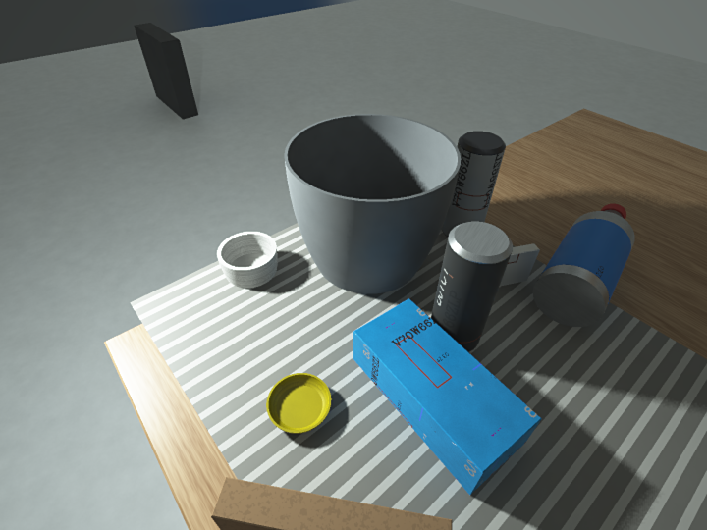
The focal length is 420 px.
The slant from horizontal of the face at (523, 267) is 90°.
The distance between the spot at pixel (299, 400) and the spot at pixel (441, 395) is 12.9 centimeters.
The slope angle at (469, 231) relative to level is 0°.
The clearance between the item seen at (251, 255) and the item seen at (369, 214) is 3.4 centimeters.
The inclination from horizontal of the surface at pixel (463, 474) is 90°.
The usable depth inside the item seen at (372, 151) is 14.1 centimeters.
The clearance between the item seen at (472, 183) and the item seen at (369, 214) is 2.1 centimeters.
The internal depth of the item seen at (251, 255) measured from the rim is 3.0 centimeters.
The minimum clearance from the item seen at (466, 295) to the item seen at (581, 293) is 7.0 centimeters.
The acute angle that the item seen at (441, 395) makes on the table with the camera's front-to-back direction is 37°.
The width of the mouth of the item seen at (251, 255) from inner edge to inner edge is 6.0 centimeters.
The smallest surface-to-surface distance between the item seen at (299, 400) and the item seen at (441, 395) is 4.1 centimeters.
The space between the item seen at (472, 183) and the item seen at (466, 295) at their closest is 12.5 centimeters.
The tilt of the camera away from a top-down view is 46°.
